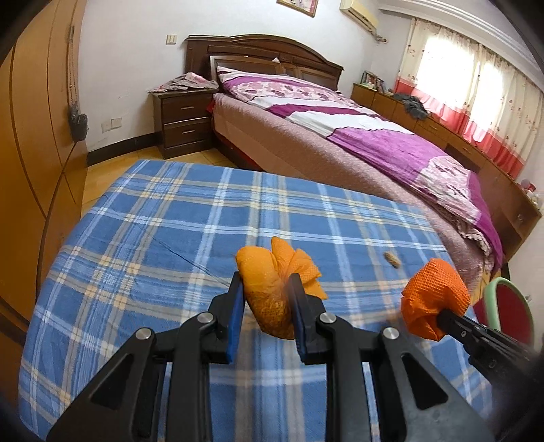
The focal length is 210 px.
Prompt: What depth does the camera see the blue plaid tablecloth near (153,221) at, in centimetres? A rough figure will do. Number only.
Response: 22

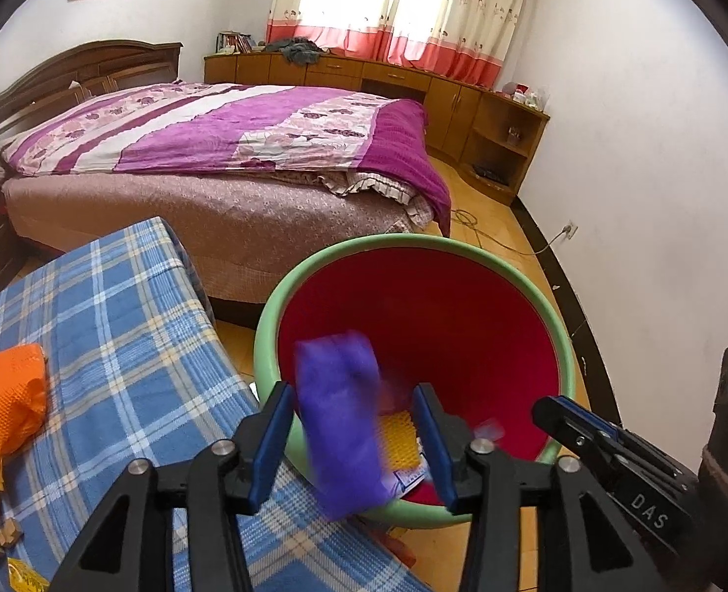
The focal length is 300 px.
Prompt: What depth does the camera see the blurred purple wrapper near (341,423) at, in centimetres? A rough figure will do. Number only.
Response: 10

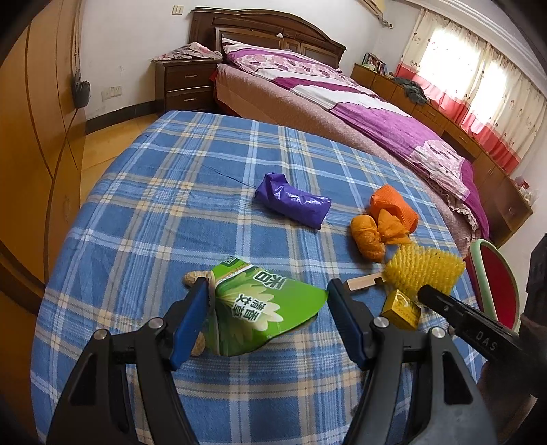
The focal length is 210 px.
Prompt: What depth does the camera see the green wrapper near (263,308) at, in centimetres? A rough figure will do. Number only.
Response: 10

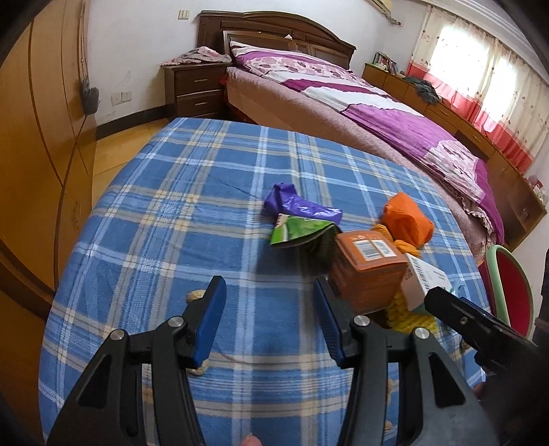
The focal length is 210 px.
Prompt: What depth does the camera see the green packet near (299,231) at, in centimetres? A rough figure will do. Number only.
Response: 16

